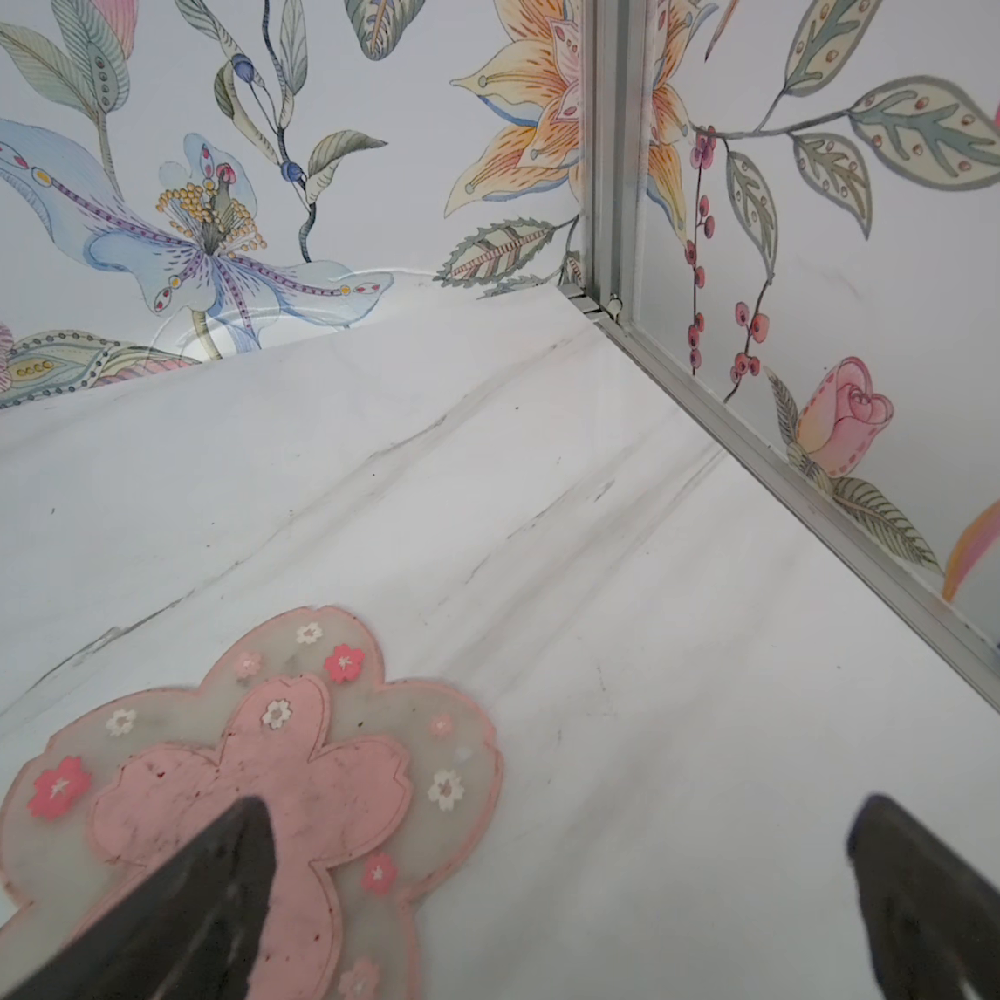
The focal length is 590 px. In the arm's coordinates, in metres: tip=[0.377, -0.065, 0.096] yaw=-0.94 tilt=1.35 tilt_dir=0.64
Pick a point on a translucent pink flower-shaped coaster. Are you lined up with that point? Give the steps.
Translucent pink flower-shaped coaster: at (371, 761)
Going straight down, the gripper lands at: (563, 984)
Error right in the image: about -0.062 m
Error up in the image: about 0.055 m
Image right, in the arm's axes = (cos(yaw), sin(yaw)) = (cos(-0.94), sin(-0.94)) = (0.590, -0.808)
Image up, in the arm's axes = (-sin(yaw), cos(yaw)) = (0.808, 0.590)
Move = error right * image right + error up * image up = -0.062 * (0.590, -0.808) + 0.055 * (0.808, 0.590) = (0.008, 0.083) m
New position = tip + move = (0.377, -0.065) + (0.008, 0.083) = (0.385, 0.018) m
Length of the move = sqrt(0.008^2 + 0.083^2) = 0.083 m
Lined up (within 0.02 m)? 0.083 >= 0.02, so no
